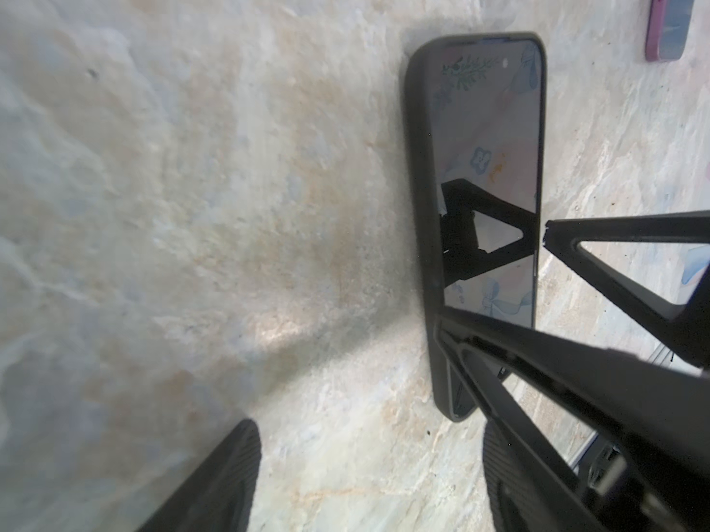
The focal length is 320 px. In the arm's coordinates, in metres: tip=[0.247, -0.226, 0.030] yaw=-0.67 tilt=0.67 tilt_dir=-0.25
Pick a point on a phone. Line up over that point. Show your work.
Phone: pixel (477, 78)
Where the gripper would land: (328, 395)
Gap right in the picture ≈ 0.060 m
Gap up in the picture ≈ 0.102 m
Picture right, in the arm's axes = (cos(yaw), sin(yaw)) = (cos(-0.67), sin(-0.67)) = (0.784, -0.621)
Picture up, in the arm's axes = (-sin(yaw), cos(yaw)) = (0.621, 0.784)
Move = gap right * picture right + gap up * picture up = 0.060 * (0.784, -0.621) + 0.102 * (0.621, 0.784) = (0.110, 0.043) m
New position = tip + move = (0.247, -0.226) + (0.110, 0.043) = (0.357, -0.183) m
Length of the move = sqrt(0.110^2 + 0.043^2) = 0.118 m
Lined up to begin with (within 0.02 m)? 0.118 >= 0.02, so no
